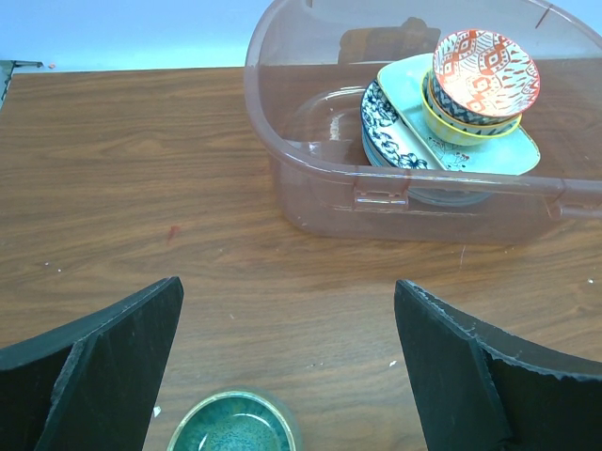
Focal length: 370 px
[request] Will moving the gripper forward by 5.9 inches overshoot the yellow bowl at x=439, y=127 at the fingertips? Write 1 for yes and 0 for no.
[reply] 0
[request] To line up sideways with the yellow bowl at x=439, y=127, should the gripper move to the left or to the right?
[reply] Right
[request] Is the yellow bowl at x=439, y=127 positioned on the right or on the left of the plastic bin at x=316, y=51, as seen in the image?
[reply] Right
